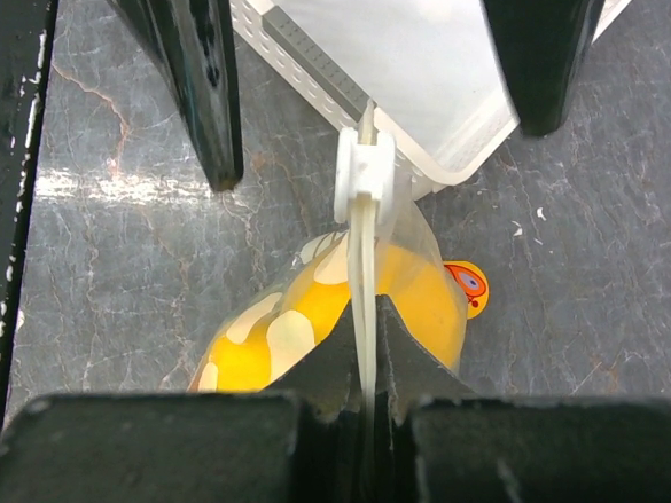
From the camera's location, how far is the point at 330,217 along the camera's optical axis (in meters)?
0.347

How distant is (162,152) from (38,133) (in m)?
0.075

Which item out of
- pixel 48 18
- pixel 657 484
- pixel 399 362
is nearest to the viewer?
pixel 657 484

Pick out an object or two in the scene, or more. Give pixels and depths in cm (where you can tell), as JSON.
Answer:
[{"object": "white slider", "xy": [364, 172], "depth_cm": 9.6}, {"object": "zipper", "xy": [361, 241]}]

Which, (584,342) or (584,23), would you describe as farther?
(584,342)

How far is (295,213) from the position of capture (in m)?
0.344

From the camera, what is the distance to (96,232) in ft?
1.063

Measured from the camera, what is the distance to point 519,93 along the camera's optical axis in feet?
0.452

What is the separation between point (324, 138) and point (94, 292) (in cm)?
18.0

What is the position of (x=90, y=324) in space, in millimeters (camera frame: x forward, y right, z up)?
(315, -149, -45)

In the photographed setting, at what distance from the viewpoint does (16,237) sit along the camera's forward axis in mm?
317

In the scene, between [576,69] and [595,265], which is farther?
[595,265]

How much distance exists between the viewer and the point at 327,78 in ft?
0.895

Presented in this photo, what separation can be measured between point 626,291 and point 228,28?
382 mm

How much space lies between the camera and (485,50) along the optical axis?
1.259 ft

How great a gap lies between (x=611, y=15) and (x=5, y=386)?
1.453ft

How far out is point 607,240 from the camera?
1.231ft

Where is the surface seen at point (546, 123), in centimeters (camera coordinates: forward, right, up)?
(13.2, 5.8, 3.6)
